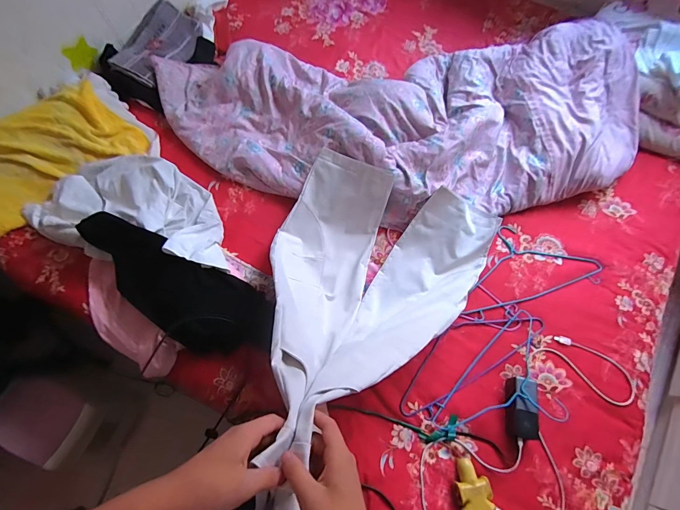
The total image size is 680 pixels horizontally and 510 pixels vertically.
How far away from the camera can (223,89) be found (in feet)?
3.548

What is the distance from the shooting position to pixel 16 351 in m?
1.225

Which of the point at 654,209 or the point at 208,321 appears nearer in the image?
the point at 208,321

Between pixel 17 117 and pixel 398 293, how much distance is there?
1142mm

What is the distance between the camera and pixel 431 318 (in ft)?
2.435

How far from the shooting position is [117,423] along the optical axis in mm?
1218

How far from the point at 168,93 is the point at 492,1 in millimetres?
1291

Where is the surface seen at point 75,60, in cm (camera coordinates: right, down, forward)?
(-80.6, -59.3, 106.2)

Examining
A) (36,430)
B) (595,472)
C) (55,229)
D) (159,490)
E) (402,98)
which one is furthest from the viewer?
(36,430)

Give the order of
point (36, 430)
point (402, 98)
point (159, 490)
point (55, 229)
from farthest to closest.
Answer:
point (36, 430)
point (402, 98)
point (55, 229)
point (159, 490)

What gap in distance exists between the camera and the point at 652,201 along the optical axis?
3.376 feet

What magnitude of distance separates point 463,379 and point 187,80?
1.167m

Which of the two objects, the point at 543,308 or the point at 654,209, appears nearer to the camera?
the point at 543,308

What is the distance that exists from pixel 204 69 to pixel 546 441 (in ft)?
4.549

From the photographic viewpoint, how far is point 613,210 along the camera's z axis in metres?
1.033

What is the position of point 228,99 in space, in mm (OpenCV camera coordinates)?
(-348, -483, 1084)

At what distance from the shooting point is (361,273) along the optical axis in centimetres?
91.7

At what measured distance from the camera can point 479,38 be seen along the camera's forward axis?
1.335 meters

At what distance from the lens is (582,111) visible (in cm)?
103.5

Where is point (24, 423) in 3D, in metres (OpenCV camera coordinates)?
(-0.986, 0.528, 1.090)

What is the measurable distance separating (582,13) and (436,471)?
5.437 ft

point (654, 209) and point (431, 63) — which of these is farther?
point (431, 63)

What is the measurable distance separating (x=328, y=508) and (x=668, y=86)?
1.426 m
